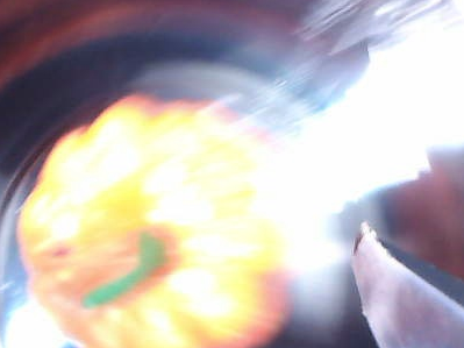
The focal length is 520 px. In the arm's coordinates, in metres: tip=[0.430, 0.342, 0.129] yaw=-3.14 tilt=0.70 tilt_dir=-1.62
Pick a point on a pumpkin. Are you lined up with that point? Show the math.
Pumpkin: pixel (154, 296)
Spot straight below the gripper: (172, 244)
Error right in the picture ≈ -0.005 m
Error up in the picture ≈ -0.012 m
Picture right, in the arm's axes = (cos(yaw), sin(yaw)) = (cos(-3.14), sin(-3.14)) = (-1.000, -0.002)
Picture up, in the arm's axes = (-sin(yaw), cos(yaw)) = (0.002, -1.000)
Move = error right * picture right + error up * picture up = -0.005 * (-1.000, -0.002) + (-0.012) * (0.002, -1.000) = (0.005, 0.012) m
Target = tip + move = (0.430, 0.342) + (0.005, 0.012) = (0.435, 0.354) m
Distance to move = sqrt(0.005^2 + 0.012^2) = 0.013 m
Lined up (within 0.02 m)? 0.013 < 0.02, so yes
